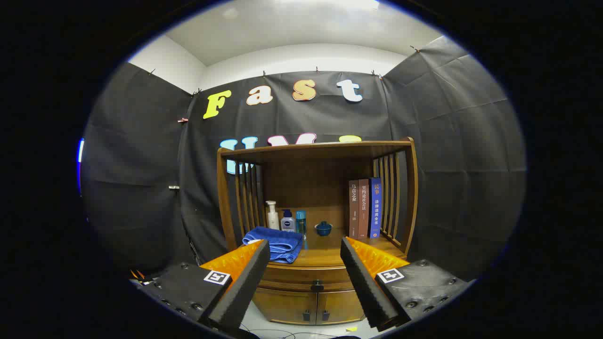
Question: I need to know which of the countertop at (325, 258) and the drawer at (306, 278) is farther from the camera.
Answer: the countertop

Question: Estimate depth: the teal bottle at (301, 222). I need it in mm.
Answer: 584 mm

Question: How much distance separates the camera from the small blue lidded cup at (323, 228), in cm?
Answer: 59.4 cm

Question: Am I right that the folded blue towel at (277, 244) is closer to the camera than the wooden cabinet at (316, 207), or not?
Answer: yep

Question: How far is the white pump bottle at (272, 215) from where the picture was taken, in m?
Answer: 0.604 m

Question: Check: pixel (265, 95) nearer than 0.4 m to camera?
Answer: nope

